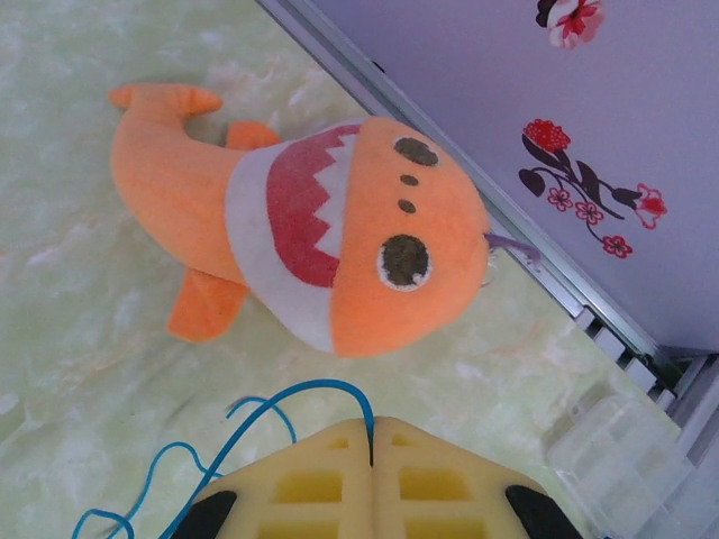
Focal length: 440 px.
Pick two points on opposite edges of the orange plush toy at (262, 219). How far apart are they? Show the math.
Actual size ≈ 17.4 cm
Edges: (128, 207), (486, 241)
Apparent size = √((486 - 128)² + (241 - 207)²) = 360 px
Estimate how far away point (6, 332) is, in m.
0.225
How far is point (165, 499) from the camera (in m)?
0.219
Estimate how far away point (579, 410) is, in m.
0.267
